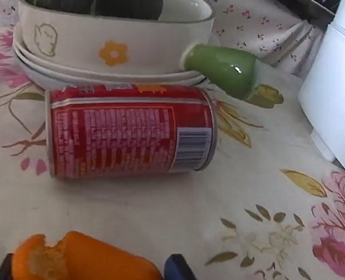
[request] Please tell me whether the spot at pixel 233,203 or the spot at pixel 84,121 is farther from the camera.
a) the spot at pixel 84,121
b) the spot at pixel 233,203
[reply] b)
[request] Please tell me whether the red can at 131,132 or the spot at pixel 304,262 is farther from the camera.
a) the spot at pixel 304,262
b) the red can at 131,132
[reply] a)
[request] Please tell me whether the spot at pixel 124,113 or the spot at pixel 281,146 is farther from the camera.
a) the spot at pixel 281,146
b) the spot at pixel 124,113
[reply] a)
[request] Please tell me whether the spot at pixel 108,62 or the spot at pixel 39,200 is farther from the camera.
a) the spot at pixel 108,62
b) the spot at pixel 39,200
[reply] a)
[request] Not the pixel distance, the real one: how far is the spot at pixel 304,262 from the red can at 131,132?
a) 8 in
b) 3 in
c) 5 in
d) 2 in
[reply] c)
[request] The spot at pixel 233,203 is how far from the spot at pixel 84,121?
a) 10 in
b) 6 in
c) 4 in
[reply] c)
